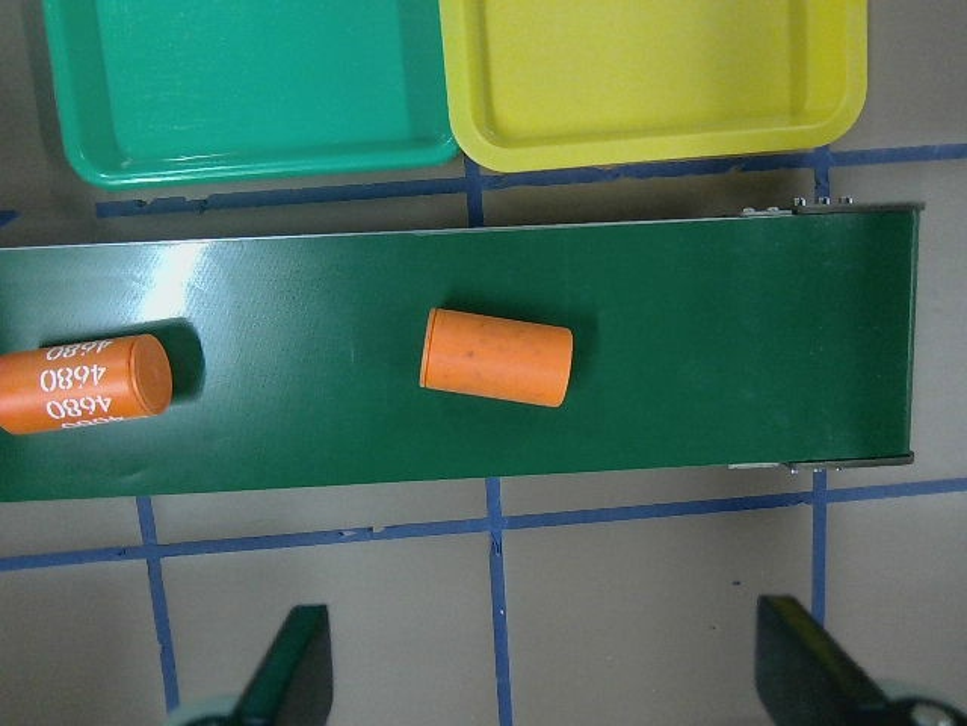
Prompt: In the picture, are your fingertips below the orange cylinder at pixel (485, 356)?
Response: yes

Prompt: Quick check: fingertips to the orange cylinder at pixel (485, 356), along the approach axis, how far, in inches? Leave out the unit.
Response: 9.1

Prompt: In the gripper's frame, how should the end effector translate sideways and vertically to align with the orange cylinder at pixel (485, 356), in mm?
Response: 13 left, 36 up

